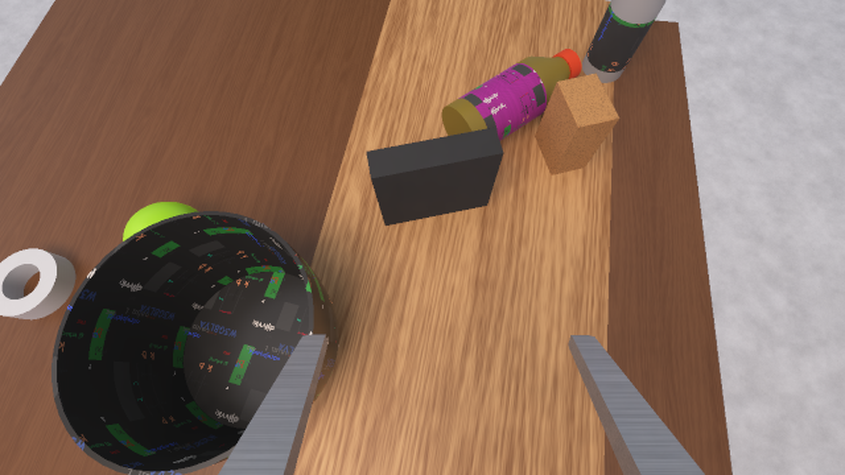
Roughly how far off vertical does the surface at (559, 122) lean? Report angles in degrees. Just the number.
0

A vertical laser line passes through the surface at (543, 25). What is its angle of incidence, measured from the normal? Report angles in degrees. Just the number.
0

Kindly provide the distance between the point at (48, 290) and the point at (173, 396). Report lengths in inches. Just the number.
6

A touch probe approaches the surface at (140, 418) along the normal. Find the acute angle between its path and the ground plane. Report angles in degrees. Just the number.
4

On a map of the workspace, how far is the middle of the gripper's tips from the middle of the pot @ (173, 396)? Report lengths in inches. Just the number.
6

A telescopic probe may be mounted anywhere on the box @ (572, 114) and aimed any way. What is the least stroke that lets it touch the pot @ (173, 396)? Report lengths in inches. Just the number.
9

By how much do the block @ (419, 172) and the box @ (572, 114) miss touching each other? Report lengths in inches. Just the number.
3

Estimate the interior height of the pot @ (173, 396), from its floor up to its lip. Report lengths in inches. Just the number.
4

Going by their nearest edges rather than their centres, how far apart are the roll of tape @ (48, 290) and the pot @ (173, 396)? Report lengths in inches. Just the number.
4

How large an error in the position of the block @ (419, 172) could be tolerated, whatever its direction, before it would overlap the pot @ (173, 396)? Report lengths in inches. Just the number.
3

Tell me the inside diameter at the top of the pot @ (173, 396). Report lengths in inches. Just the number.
6

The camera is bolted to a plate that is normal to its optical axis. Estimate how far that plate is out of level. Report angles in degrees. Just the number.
20

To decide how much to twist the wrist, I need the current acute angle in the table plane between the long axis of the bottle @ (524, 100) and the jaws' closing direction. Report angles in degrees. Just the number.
35

